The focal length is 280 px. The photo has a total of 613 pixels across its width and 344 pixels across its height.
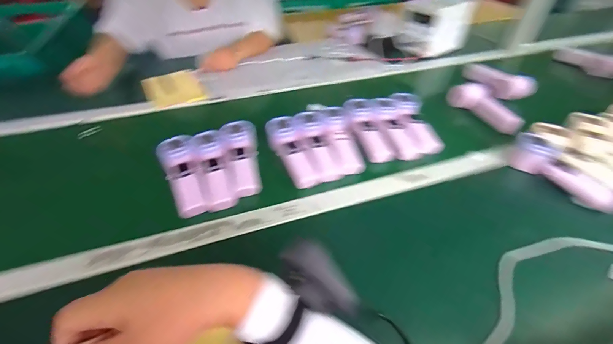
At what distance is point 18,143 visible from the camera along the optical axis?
61.6 cm

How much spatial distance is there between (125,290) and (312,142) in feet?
1.383

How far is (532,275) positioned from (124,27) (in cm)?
130.0

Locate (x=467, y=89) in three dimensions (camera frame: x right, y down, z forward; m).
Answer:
(0.403, -0.208, 0.704)

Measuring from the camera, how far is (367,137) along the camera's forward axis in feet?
1.876

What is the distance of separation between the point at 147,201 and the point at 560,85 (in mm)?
1384

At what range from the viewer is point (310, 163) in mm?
534

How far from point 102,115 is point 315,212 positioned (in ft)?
1.943

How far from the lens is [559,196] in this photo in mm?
505

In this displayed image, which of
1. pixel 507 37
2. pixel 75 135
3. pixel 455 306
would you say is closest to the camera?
pixel 455 306

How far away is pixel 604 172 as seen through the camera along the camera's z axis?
49.8 centimetres

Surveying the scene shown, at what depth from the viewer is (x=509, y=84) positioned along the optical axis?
0.737 metres

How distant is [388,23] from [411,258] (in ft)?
2.667

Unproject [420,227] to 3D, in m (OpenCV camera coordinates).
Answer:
(0.185, 0.090, 0.456)

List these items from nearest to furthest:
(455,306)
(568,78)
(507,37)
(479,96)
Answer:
(455,306) → (479,96) → (568,78) → (507,37)

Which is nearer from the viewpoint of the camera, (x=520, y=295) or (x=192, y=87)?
(x=520, y=295)

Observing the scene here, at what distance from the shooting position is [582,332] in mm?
421

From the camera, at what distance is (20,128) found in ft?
2.188

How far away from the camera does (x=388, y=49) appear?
0.953 meters

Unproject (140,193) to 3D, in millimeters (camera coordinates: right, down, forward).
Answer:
(-424, 56, 720)

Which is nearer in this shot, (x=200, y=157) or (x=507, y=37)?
(x=200, y=157)

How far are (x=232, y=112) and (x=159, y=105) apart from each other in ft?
0.601

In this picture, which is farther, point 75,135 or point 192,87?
point 192,87
